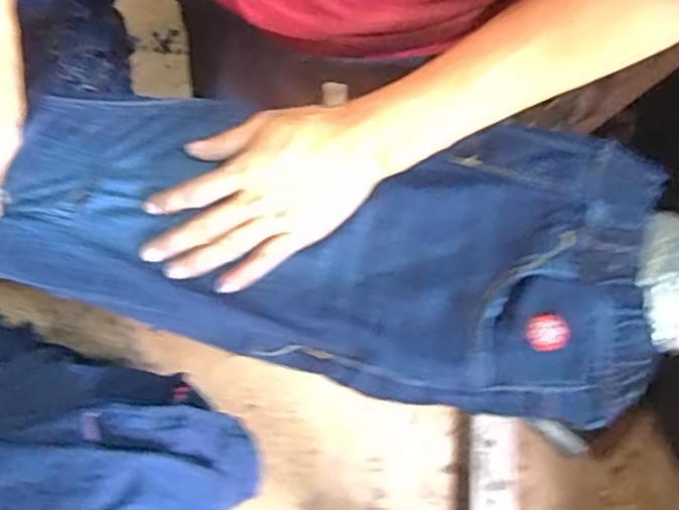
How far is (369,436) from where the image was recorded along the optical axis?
1300 mm

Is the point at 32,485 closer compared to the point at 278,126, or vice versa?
the point at 278,126

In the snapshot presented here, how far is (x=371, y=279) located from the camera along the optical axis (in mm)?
465

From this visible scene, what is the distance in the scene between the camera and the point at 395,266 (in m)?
0.469

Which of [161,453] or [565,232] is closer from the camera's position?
[565,232]

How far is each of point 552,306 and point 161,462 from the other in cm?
60.2

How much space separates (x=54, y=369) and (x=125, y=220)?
26.23 inches

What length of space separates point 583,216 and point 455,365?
0.458 feet

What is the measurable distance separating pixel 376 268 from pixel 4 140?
30.3 centimetres

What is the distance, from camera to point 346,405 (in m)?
1.295

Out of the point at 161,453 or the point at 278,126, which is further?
the point at 161,453

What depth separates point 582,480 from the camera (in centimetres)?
132.7

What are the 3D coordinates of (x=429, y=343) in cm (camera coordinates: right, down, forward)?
(5.9, 5.8, 44.9)

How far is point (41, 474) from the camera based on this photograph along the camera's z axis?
29.97 inches

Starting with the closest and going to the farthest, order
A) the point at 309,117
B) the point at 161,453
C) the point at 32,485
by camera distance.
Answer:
the point at 309,117, the point at 32,485, the point at 161,453

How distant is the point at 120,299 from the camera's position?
0.461 m

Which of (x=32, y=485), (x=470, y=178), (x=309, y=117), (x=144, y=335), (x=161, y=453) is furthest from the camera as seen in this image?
(x=144, y=335)

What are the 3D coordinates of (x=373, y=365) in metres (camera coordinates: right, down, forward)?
(0.021, 0.075, 0.450)

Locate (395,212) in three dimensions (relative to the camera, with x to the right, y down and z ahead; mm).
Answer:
(40, -34, 483)

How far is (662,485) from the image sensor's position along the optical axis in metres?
1.329

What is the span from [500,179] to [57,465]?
64.2cm

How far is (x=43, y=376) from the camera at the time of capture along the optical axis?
1.008m

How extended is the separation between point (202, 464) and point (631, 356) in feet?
2.081
